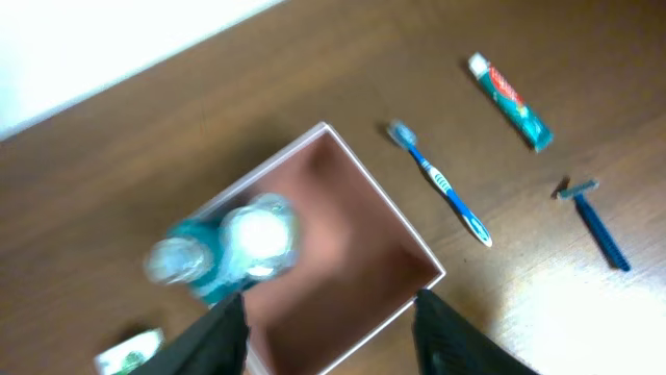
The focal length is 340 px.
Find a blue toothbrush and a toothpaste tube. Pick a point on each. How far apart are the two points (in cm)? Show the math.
Blue toothbrush: pixel (401, 133), depth ≈ 42.5 cm
Toothpaste tube: pixel (497, 89), depth ≈ 43.8 cm
Offset in the image plane ≈ 14.3 cm
Depth offset = 43.8 - 42.5 = 1.3 cm
Straight-line distance = √(offset in the image plane² + depth offset²) = √(14.3² + 1.3²) = 14.4 cm
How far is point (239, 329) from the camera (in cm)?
8.9
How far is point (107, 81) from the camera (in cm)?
46.4
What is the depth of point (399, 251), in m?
0.413
